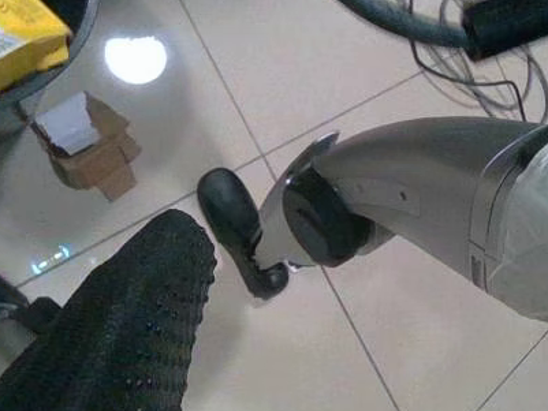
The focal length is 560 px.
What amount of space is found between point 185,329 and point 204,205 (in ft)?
2.061

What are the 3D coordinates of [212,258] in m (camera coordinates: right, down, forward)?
(-0.012, 0.010, 0.112)

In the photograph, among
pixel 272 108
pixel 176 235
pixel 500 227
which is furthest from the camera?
pixel 272 108

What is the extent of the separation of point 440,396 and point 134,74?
0.654 m

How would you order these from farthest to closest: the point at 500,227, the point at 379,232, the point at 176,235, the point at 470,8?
1. the point at 379,232
2. the point at 500,227
3. the point at 470,8
4. the point at 176,235

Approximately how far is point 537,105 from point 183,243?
3.569ft

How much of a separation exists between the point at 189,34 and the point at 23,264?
346mm

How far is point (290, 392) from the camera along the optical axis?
2.481 feet

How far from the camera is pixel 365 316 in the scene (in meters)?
0.814

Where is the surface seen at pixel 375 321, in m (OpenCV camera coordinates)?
(0.151, 0.173, 0.820)

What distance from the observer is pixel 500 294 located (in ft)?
0.873

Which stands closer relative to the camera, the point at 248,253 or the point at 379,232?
the point at 379,232

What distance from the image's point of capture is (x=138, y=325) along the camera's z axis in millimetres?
75

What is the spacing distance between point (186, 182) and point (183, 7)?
232 mm

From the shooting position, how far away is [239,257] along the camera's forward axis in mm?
728

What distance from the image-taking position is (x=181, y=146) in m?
0.725

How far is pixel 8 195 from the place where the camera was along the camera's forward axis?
64.1 cm

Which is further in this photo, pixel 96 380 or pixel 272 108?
pixel 272 108

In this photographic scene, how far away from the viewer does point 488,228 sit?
257 mm

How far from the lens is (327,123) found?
0.814 metres

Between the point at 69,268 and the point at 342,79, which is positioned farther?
the point at 342,79

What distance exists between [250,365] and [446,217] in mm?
506

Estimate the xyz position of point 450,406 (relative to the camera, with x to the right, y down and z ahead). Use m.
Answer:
(0.281, 0.321, 0.867)
